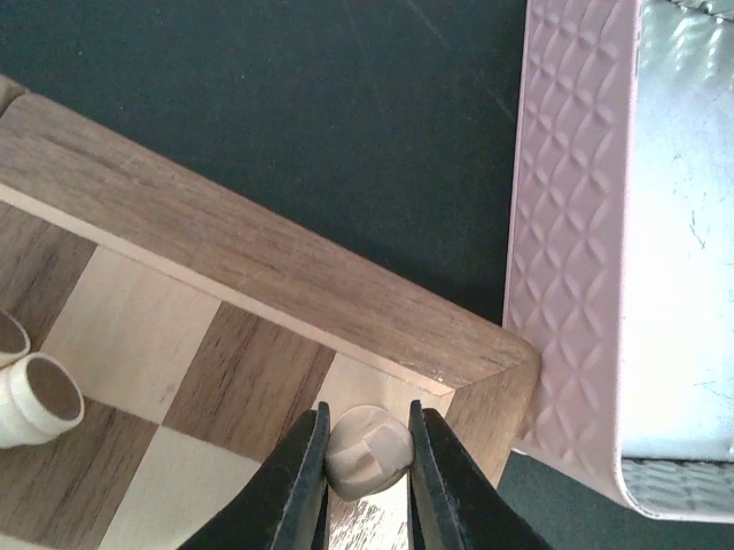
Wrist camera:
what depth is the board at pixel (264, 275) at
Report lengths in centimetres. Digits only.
10.7
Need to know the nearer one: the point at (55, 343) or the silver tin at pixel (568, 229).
point at (55, 343)
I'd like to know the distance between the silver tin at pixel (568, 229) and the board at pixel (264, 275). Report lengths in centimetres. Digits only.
8.1
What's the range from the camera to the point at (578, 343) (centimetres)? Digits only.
11.2
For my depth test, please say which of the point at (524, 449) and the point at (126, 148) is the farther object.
point at (524, 449)
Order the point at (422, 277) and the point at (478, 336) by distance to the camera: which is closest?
point at (478, 336)
